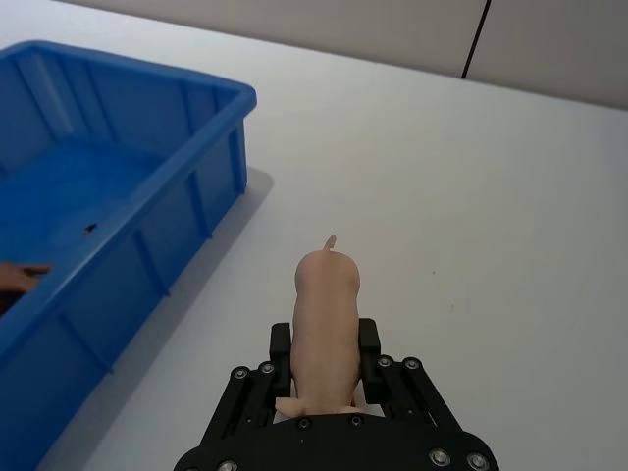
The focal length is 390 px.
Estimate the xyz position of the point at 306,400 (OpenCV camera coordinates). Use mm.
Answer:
(-2, 61, 142)

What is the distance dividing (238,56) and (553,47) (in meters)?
0.33

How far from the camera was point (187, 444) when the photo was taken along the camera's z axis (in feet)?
0.54

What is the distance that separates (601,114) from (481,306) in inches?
11.59

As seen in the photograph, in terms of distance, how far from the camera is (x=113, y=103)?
0.28m

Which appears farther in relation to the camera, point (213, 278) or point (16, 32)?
point (16, 32)

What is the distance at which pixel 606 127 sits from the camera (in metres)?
0.36

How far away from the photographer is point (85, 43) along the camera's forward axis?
1.452ft

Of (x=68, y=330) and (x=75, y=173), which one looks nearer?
(x=68, y=330)

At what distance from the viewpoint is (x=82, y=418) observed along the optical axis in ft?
0.56

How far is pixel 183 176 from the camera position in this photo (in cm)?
18.7

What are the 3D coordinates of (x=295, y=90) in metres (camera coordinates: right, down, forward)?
(-0.016, -0.146, 0.388)

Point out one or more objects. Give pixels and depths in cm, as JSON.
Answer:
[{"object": "pink doll", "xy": [327, 315], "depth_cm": 15.8}]

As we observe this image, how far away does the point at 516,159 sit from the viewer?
1.062 feet

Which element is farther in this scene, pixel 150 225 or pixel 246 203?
pixel 246 203

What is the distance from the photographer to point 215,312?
8.31 inches

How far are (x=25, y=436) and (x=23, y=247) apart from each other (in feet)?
0.42

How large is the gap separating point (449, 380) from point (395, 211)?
0.401ft
